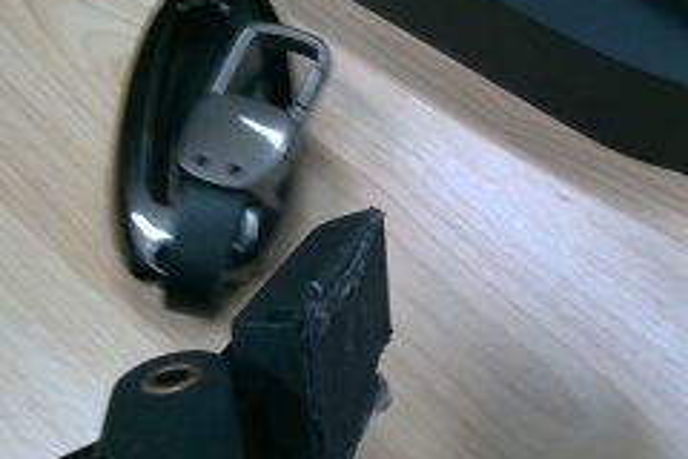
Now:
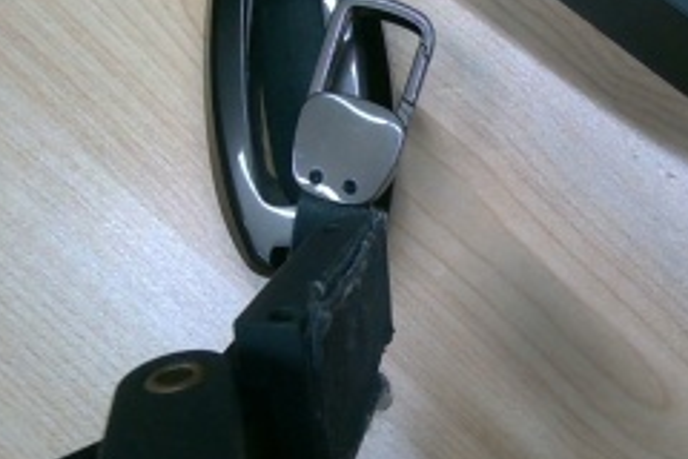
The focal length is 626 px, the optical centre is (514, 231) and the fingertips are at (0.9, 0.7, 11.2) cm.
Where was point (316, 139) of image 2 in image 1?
[205, 127]
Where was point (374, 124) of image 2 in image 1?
[265, 117]
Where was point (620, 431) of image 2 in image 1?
[525, 449]
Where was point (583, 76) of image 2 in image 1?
[478, 117]
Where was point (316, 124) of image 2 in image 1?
[207, 116]
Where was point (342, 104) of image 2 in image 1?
[235, 101]
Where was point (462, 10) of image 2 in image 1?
[369, 69]
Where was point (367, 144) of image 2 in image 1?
[256, 133]
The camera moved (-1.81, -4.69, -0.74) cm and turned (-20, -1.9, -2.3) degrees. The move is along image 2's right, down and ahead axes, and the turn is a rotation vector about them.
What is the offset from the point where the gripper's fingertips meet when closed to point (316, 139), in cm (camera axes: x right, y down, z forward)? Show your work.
In image 1: (205, 127)
Lens distortion: small
Corrected for the turn = (205, 127) rotated by (20, 1.9, 2.3) degrees = (201, -132)
Shift in y = -132 − 139 = -271 px
Pixels from centre = -132 − 231 = -363 px
Depth = (focal length × move down − pixels from centre × move ahead) / shift = (626 × (-4.69) − (-363) × (-0.74)) / (-271) = (-2935.94 − 268.62) / (-271) = -3204.56 / (-271) = 11.8 cm
Right of the camera = (x − centre x) × depth / focal length = (316 − 514) × 11.8 / 626 = -3.7 cm
Down from the camera = (y − centre y) × depth / focal length = (139 − 231) × 11.8 / 626 = -1.7 cm
From the fingertips = (right, down, depth) − fingertips = (-3.7, -1.7, 11.8) − (0.9, 0.7, 11.2) = (-4.6, -2.4, 0.6) cm
Would the fingertips close on that exact spot? no
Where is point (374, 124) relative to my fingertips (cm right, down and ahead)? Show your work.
In image 1: (265, 117)
Lens distortion: small
Corrected for the turn = (265, 117) rotated by (20, 1.9, 2.3) degrees = (266, -143)
Shift in y = -143 − 124 = -267 px
Pixels from centre = -143 − 231 = -374 px
Depth = (focal length × move down − pixels from centre × move ahead) / shift = (626 × (-4.69) − (-374) × (-0.74)) / (-267) = (-2935.94 − 276.76) / (-267) = -3212.7 / (-267) = 12.0 cm
Right of the camera = (x − centre x) × depth / focal length = (374 − 514) × 12.0 / 626 = -2.7 cm
Down from the camera = (y − centre y) × depth / focal length = (124 − 231) × 12.0 / 626 = -2.1 cm
From the fingertips = (right, down, depth) − fingertips = (-2.7, -2.1, 12.0) − (0.9, 0.7, 11.2) = (-3.6, -2.8, 0.8) cm
Would the fingertips close on that exact spot? no
